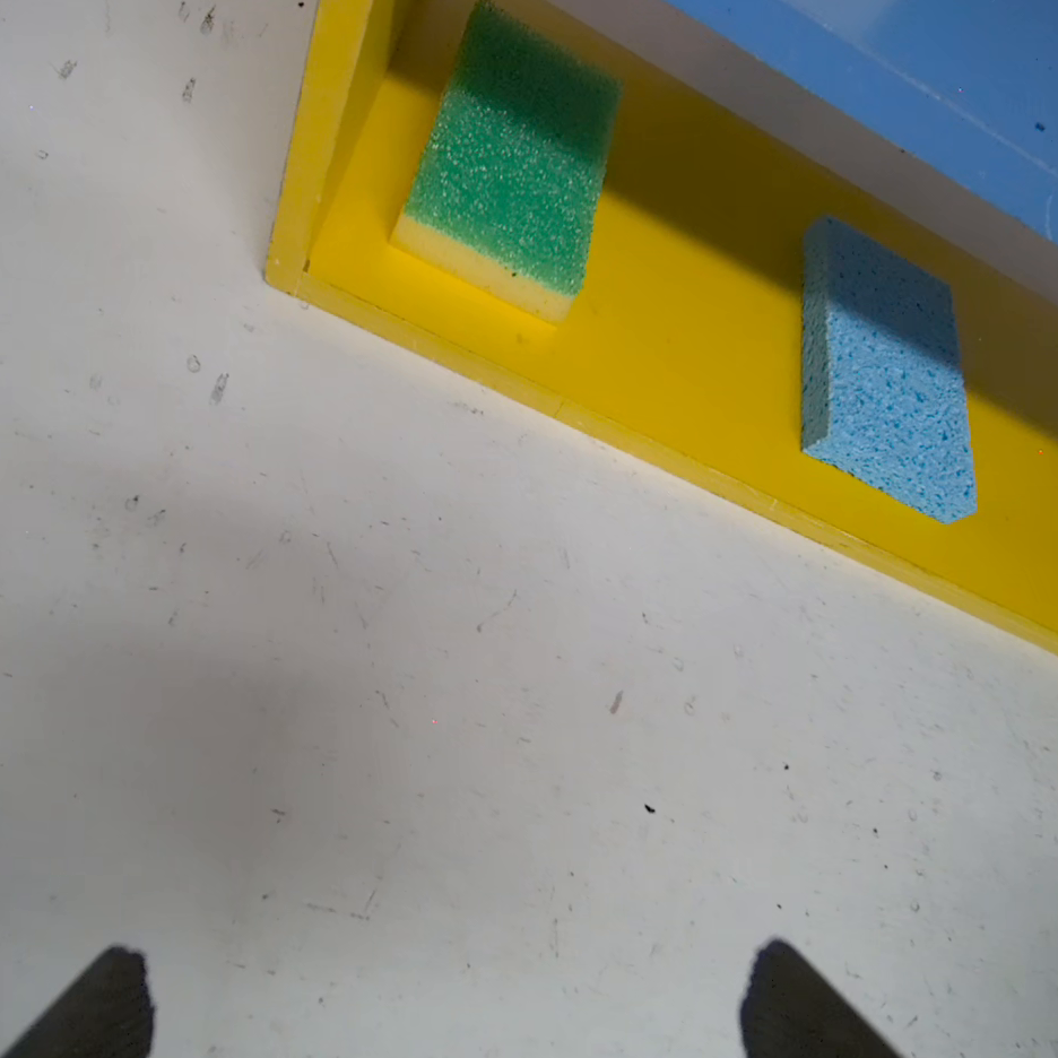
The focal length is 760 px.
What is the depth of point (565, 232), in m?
0.272
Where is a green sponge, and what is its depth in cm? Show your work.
Location: (510, 179)
Edges: (433, 131), (601, 191)
Size in pixels = sqrt((601 - 433)^2 + (191 - 131)^2) = 178 px
Physical size: about 6.5 cm
Depth = focal length * physical size / size in pixels = 760 * 6.5 / 178 = 27.8 cm
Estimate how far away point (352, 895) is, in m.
0.202
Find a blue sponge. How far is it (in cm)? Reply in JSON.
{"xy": [879, 335], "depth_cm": 32.9}
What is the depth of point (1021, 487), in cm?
34.9
